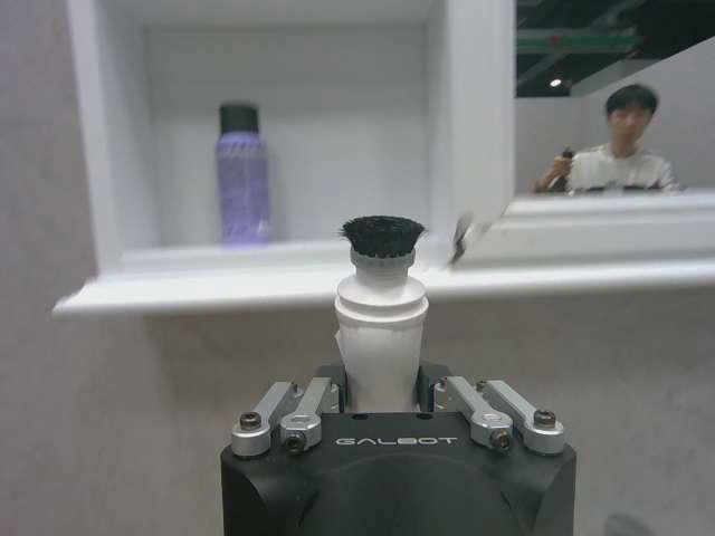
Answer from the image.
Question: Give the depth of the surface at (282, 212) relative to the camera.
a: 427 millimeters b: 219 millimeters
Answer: a

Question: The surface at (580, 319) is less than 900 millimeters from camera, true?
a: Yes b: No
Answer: a

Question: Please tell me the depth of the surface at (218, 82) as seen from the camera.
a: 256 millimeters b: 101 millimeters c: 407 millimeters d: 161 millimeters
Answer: c

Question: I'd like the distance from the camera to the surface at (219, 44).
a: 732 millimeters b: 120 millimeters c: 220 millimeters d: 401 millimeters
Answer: d

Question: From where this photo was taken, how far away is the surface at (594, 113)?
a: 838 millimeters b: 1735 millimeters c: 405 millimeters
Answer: c

